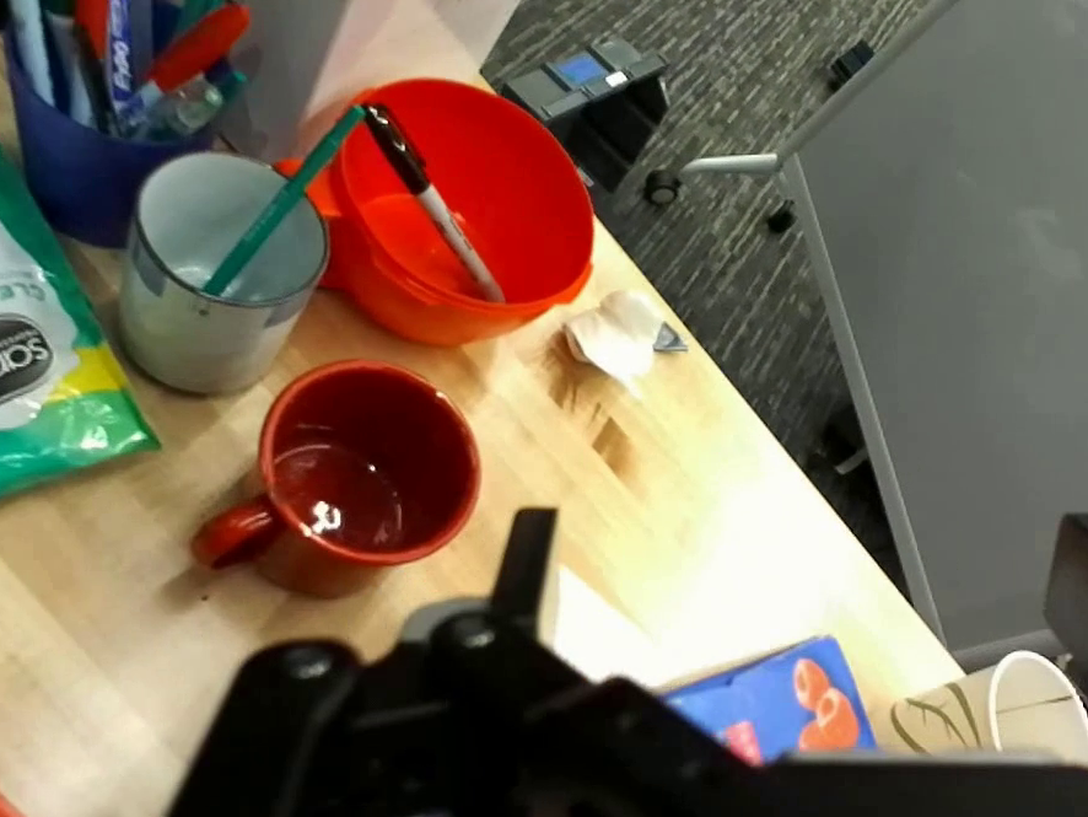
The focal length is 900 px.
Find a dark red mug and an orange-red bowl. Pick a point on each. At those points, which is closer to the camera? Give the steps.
Dark red mug: at (365, 480), depth ≈ 44.6 cm
Orange-red bowl: at (544, 209), depth ≈ 51.0 cm
Comparison: 44.6 < 51.0
Closer: dark red mug
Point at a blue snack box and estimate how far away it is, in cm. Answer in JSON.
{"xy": [771, 702], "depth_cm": 21.8}
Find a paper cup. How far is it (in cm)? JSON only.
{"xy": [1041, 711], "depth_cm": 53.9}
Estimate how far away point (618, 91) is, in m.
1.882
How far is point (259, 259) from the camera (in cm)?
39.4
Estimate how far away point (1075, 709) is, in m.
0.525
